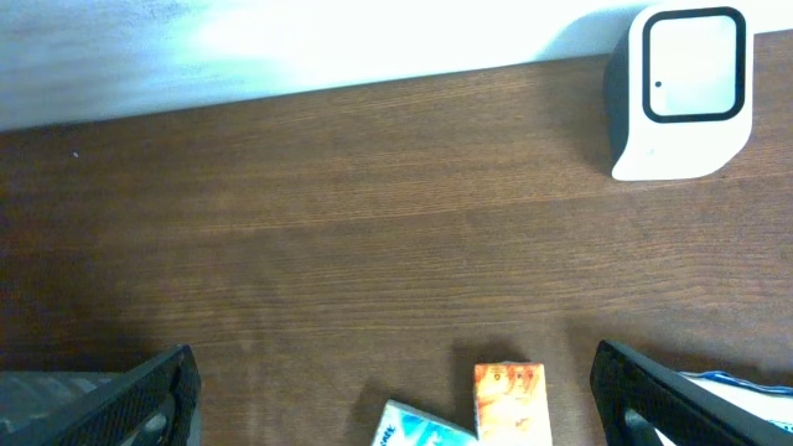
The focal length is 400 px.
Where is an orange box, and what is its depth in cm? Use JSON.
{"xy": [513, 420], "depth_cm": 29.9}
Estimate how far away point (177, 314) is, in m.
0.38
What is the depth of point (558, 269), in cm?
35.5
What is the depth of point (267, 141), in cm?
42.4
